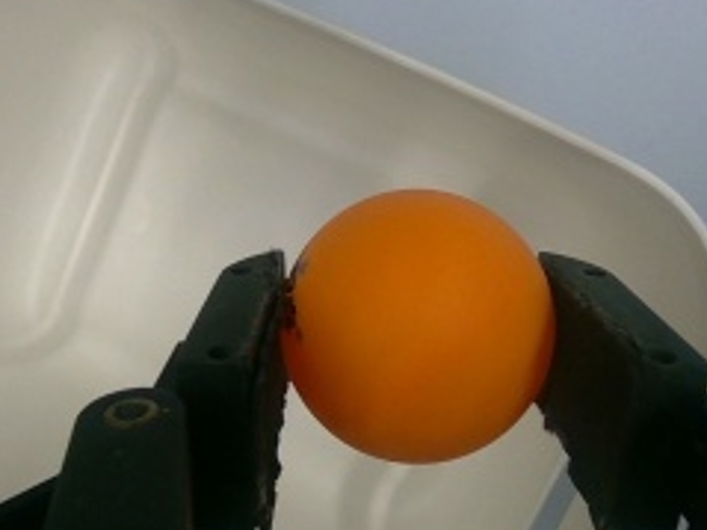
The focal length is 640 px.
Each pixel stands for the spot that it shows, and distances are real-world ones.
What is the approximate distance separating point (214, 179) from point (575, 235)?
165 millimetres

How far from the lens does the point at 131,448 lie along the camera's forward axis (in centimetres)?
6.3

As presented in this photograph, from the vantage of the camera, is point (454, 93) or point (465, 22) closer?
point (454, 93)

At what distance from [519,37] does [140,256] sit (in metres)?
0.202

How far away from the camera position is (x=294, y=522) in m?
0.301

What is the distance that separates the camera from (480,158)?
28.0 cm

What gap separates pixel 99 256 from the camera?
1.037 feet

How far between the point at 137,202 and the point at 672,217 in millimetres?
247

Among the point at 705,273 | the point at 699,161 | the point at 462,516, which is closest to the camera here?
the point at 705,273

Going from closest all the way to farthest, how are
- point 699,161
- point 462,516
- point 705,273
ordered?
point 705,273 < point 699,161 < point 462,516

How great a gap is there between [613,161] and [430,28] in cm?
17.3

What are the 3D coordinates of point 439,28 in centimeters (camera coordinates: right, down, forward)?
(3.7, -10.3, 27.8)

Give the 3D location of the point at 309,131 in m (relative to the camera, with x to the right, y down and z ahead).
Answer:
(-0.020, -0.060, 0.290)

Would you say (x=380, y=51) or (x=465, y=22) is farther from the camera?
(x=465, y=22)

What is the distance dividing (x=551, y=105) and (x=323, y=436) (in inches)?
7.09

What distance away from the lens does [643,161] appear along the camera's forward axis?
26.8 cm

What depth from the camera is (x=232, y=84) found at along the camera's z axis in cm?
29.5

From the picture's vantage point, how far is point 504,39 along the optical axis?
273 mm

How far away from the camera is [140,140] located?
307 millimetres

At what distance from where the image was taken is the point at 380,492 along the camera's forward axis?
298 mm

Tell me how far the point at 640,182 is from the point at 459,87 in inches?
1.62

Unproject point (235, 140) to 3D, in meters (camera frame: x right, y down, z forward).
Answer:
(-0.055, -0.058, 0.298)

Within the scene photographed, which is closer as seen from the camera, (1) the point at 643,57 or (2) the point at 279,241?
(1) the point at 643,57
